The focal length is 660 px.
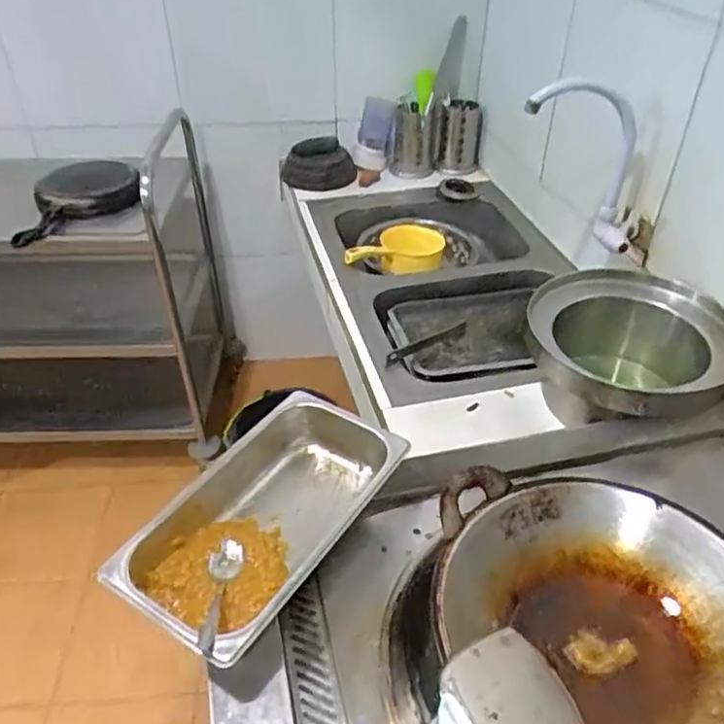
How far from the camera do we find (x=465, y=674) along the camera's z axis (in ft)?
1.887

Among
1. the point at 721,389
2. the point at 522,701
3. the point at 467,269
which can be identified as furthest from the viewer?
the point at 467,269

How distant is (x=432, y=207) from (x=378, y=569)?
107.8 centimetres

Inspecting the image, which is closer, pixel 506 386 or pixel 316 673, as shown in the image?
pixel 316 673

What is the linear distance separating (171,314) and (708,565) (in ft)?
4.633

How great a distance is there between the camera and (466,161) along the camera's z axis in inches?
67.63

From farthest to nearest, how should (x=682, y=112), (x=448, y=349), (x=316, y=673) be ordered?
(x=448, y=349), (x=682, y=112), (x=316, y=673)

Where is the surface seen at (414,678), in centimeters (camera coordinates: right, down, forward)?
(5.2, 31.3, 65.0)

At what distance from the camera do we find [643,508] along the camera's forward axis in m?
0.721

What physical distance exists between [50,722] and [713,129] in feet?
5.245

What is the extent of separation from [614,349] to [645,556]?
1.430 ft

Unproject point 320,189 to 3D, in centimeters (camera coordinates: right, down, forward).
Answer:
(-10.7, -44.1, 169.7)

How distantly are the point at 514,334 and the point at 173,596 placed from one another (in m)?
0.841

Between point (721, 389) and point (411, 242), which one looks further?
point (411, 242)

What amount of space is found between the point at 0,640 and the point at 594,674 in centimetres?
147.7

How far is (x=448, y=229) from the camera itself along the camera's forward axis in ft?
5.173

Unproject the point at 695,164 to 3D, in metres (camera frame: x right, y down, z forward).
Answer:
(0.528, -0.313, 1.044)

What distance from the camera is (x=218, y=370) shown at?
2245mm

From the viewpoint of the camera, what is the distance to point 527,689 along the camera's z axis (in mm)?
578

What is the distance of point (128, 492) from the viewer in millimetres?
1896

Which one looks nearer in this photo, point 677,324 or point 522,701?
point 522,701

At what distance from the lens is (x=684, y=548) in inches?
27.37

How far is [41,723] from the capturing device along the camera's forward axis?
4.304ft
